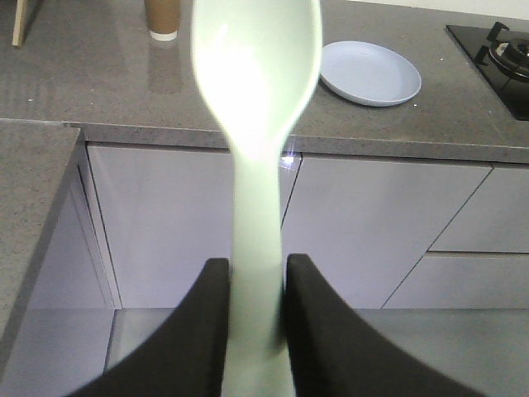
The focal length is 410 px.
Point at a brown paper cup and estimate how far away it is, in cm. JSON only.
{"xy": [160, 22], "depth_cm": 87.1}
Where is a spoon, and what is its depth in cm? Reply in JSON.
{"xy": [256, 49], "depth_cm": 14.7}
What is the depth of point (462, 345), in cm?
140.2
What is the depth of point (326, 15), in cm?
107.3
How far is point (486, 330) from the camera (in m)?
1.453
